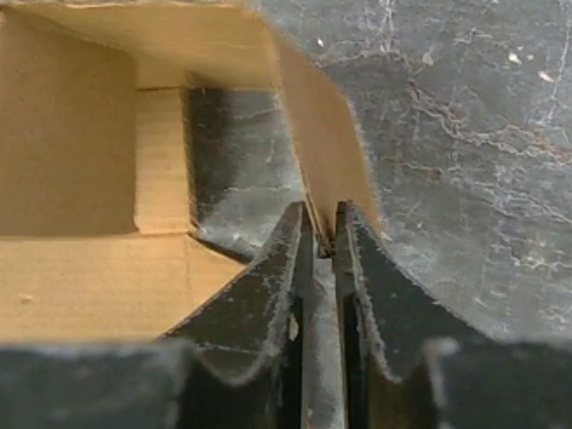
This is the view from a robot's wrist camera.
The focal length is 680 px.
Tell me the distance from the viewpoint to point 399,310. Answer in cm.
Approximately 8.9 centimeters.
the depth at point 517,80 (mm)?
The depth is 197 millimeters.
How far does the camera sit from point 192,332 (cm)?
Looks like 8.5 centimeters.
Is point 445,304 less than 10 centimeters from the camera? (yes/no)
no
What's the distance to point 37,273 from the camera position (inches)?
It's 9.8 inches away.
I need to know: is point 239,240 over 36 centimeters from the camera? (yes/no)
no
